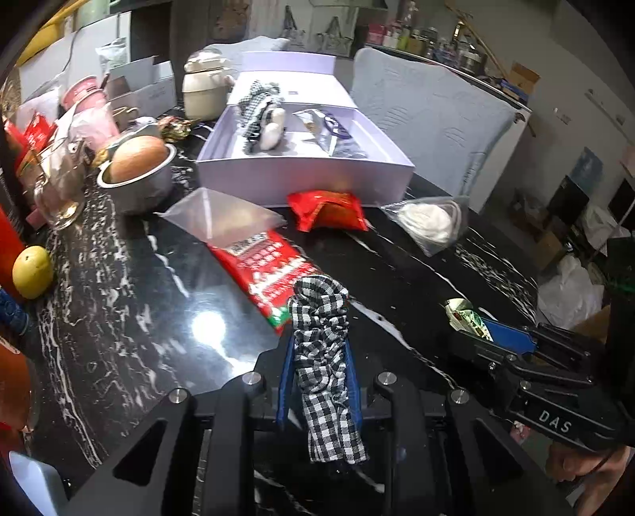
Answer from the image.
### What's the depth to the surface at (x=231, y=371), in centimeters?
14cm.

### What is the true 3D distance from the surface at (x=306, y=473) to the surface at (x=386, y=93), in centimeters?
73cm.

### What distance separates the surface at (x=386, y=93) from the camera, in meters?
0.50m.

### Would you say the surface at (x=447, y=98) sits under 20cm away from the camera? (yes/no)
No.

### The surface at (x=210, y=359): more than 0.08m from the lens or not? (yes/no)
Yes.

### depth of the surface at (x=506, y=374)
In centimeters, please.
9cm.

